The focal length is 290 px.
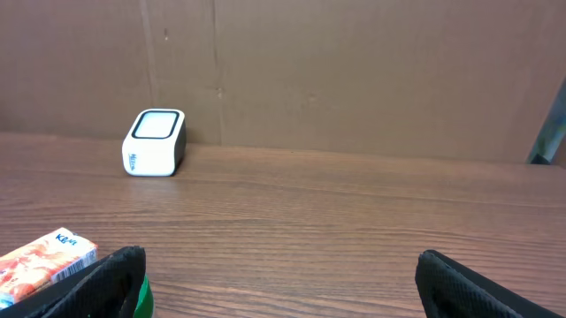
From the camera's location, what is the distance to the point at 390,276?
32.4cm

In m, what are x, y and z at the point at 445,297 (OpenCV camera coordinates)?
(0.046, 0.039, 0.079)

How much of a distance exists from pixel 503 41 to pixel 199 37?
56.1 centimetres

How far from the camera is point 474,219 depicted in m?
0.43

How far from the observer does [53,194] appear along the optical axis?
0.45 meters

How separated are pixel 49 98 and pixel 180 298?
24.43 inches

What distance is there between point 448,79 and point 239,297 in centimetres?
53.3

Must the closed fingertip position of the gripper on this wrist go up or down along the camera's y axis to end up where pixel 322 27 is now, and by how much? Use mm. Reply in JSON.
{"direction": "up", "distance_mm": 275}

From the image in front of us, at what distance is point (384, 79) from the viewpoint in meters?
0.56

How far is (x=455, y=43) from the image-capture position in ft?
1.70

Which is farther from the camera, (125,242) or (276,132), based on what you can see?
(276,132)

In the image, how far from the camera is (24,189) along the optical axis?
456 mm

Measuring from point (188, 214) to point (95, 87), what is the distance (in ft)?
1.37

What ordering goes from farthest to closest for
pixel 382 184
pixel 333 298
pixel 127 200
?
pixel 382 184
pixel 127 200
pixel 333 298

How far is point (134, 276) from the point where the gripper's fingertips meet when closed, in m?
0.05

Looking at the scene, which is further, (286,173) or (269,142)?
(269,142)

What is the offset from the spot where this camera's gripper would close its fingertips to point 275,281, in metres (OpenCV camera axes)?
(-0.005, 0.100, 0.218)

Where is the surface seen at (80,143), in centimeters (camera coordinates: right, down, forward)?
(-44.4, -3.2, 63.0)

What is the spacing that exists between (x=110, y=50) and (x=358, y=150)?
0.56 meters

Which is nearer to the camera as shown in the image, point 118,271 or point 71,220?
point 118,271

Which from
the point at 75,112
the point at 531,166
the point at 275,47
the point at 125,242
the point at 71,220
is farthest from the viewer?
the point at 75,112

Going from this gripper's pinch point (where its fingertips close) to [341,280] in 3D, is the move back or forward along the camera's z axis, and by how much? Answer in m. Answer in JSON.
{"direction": "forward", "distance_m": 0.221}

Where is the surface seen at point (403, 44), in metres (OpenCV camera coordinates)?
(0.228, -0.209, 0.527)

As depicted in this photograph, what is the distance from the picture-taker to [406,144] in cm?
61.1

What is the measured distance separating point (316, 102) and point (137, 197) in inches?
14.70

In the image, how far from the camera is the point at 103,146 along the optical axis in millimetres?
619

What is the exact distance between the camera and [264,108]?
605 mm
